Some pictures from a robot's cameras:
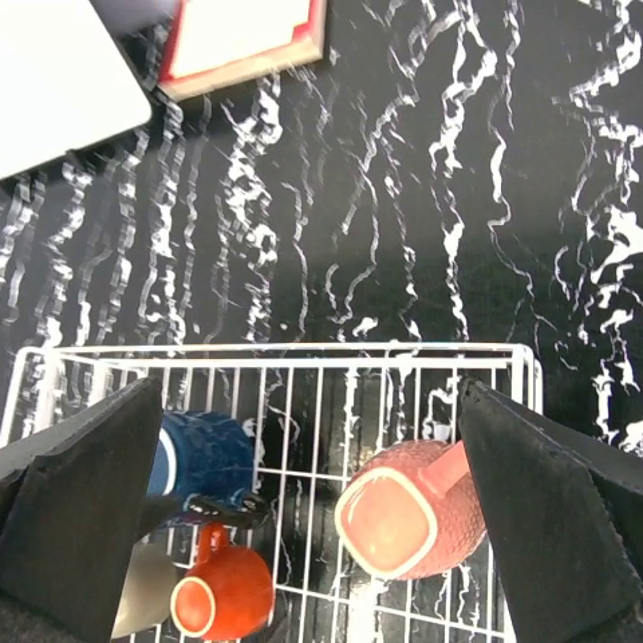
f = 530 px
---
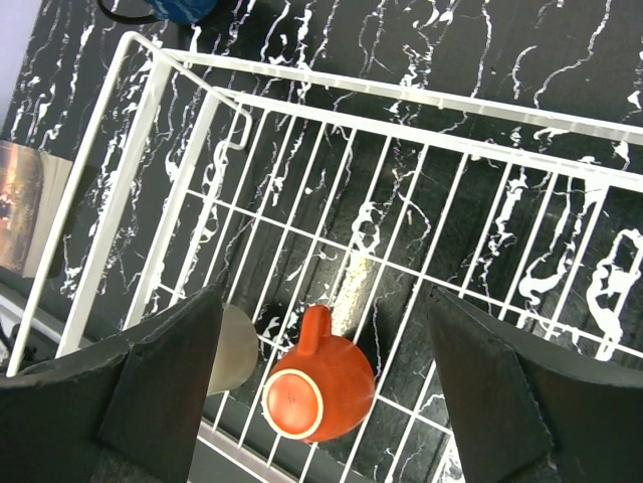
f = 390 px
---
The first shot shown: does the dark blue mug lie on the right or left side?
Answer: left
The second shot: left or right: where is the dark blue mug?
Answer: left
